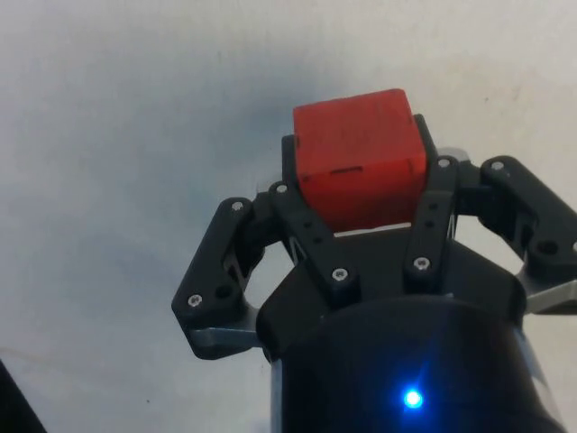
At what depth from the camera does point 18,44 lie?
1.019ft

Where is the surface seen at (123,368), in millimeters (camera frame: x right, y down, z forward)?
(-160, 136, 528)

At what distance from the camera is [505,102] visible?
0.337 metres

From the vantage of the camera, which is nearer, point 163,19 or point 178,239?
point 163,19

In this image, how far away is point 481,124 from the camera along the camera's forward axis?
347 millimetres

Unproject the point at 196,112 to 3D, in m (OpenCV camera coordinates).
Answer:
(-0.058, -0.071, 0.340)

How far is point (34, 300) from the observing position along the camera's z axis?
46.0 centimetres

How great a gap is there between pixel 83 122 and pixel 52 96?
22 millimetres

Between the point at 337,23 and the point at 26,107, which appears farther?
the point at 26,107

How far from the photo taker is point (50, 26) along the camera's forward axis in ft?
0.996

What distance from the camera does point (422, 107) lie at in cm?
33.9

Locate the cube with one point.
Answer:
(359, 162)

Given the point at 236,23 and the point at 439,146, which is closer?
the point at 236,23

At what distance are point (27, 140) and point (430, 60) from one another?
0.254m

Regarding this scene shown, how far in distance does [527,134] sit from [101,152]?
10.84 inches

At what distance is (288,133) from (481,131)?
4.82 inches

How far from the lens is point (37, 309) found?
468 mm

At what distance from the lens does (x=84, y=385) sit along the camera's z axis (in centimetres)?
54.7
